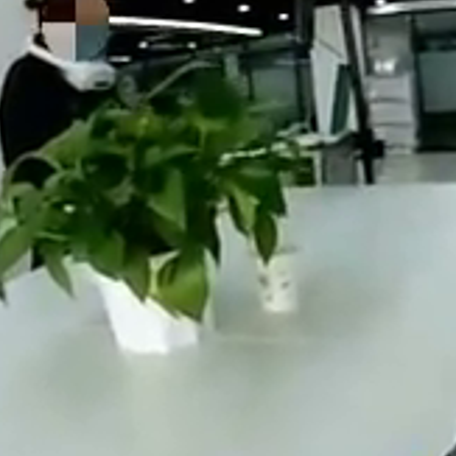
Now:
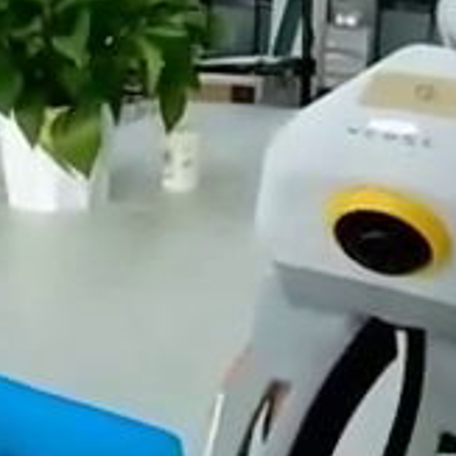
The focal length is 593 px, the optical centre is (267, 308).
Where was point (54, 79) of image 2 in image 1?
[150, 230]
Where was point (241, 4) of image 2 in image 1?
[279, 65]
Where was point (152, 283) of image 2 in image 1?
[285, 430]
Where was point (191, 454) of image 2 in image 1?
out of view
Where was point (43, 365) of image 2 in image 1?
out of view
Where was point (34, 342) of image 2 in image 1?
out of view
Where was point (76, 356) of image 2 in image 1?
out of view
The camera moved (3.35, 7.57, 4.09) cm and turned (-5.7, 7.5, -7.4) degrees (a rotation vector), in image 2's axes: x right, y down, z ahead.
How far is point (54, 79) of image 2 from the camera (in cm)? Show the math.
In image 1: (150, 230)
Lens distortion: too large to triangulate
Depth by eye ≈ 55.7 cm
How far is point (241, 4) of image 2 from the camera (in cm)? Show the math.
In image 1: (279, 65)
Lens distortion: too large to triangulate
Depth by eye ≈ 481.6 cm
